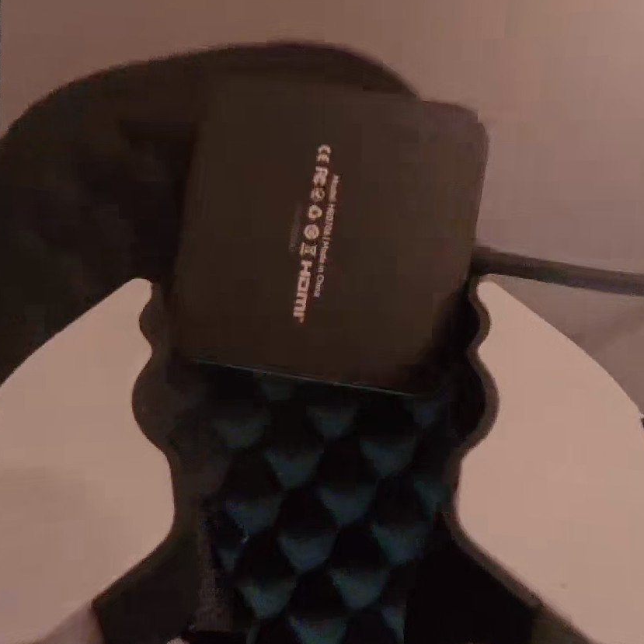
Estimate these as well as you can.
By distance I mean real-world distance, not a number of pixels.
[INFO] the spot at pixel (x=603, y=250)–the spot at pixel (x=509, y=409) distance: 9.2 cm
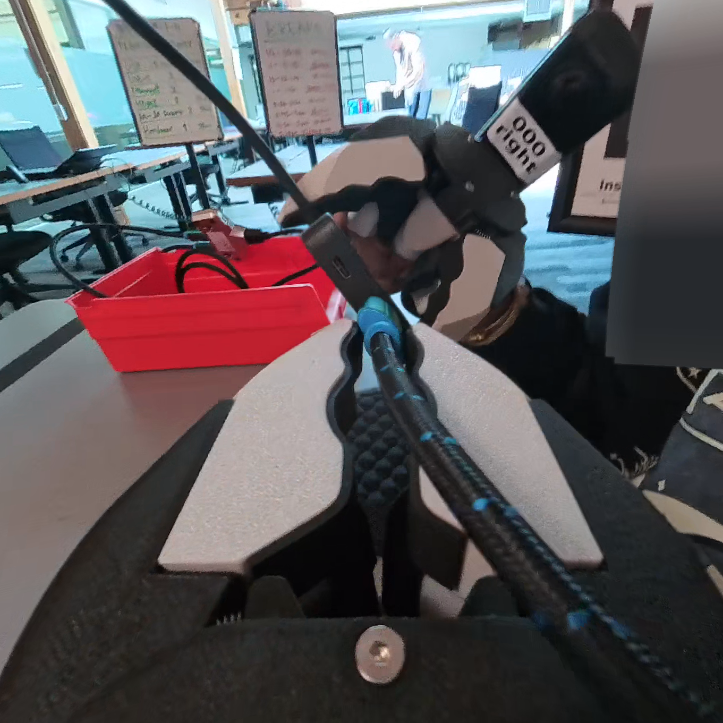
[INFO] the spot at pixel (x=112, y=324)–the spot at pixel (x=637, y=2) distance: 67.7 cm
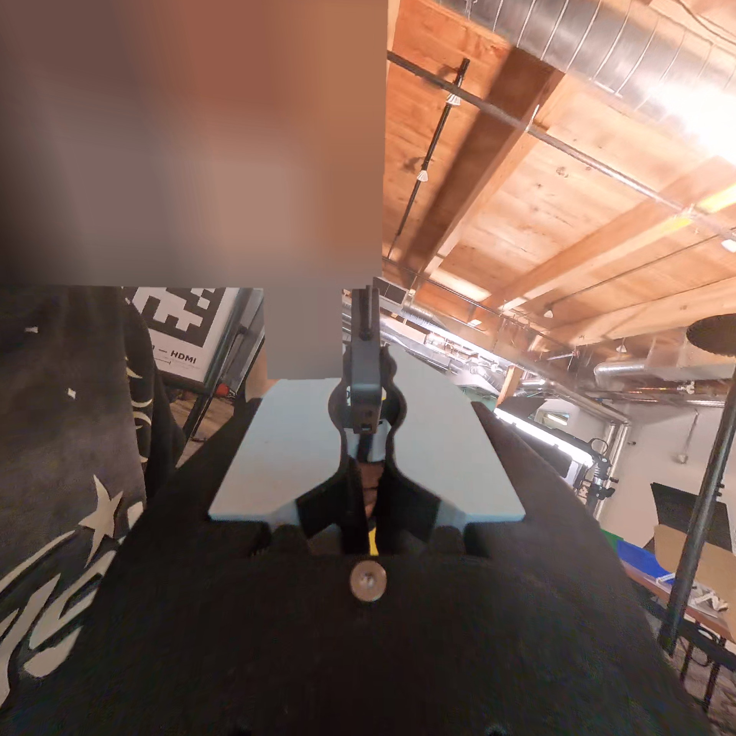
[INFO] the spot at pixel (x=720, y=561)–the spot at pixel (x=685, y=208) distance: 201.7 cm
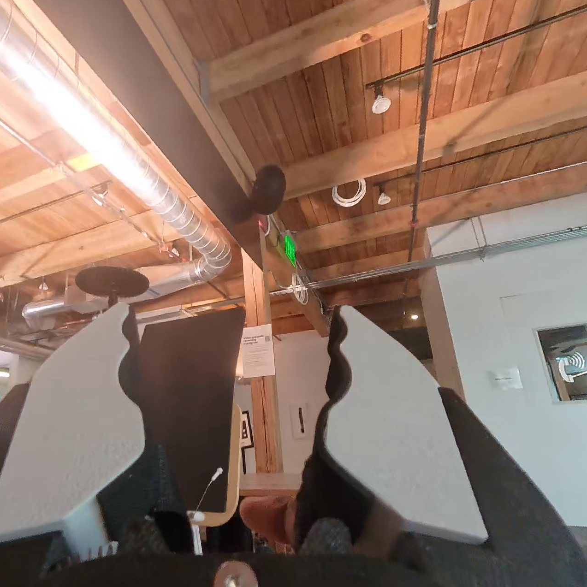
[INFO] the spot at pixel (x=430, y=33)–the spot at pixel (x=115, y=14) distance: 161.3 cm
